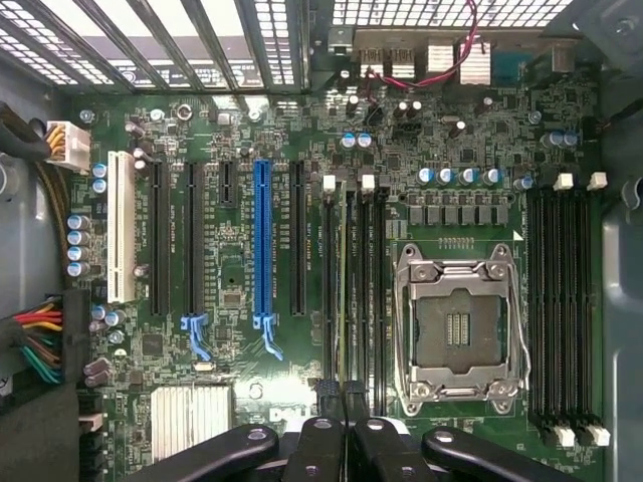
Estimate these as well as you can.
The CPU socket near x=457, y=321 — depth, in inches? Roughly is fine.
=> 9 inches.
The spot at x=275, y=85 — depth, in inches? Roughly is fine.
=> 9 inches.
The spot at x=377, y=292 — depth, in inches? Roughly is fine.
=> 9 inches.
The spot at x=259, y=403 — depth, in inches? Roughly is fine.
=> 9 inches.
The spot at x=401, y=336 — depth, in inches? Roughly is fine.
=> 9 inches.
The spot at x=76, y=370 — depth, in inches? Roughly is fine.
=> 9 inches.
